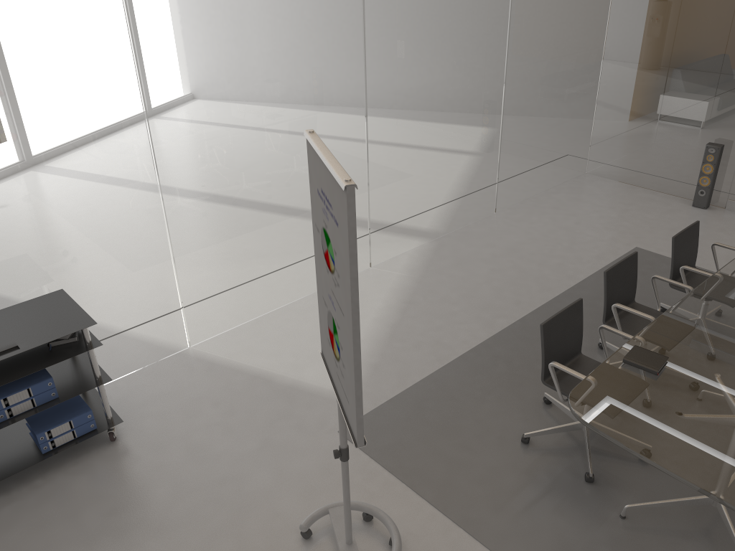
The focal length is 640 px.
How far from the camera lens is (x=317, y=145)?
2314mm

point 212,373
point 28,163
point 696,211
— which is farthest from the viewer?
point 696,211

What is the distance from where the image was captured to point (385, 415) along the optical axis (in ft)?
13.6

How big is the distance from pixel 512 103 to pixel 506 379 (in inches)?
132

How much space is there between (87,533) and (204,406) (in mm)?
1093

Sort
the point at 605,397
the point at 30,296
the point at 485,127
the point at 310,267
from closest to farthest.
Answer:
the point at 605,397
the point at 30,296
the point at 310,267
the point at 485,127

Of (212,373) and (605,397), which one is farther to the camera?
(212,373)

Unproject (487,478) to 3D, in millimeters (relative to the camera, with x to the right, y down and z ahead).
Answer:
(683, 1162, 3635)

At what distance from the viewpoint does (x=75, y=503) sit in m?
3.56

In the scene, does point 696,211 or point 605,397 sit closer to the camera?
point 605,397

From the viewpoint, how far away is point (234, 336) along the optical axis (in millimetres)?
5006

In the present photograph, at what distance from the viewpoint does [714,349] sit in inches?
136

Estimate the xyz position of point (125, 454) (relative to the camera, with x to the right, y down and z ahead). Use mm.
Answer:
(-1480, 1094, 3888)

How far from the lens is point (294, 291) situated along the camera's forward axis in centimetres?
543

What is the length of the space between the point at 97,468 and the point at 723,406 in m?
3.43

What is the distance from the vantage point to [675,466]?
2718 mm

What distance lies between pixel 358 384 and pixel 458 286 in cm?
344

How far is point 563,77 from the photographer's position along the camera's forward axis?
7.09 m

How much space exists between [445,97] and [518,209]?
1.83 metres

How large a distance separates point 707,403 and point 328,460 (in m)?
2.07

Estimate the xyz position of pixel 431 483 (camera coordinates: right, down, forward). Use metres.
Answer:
(0.36, 1.18, 3.61)

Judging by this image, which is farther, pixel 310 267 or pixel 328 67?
pixel 310 267

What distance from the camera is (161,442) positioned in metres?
3.97
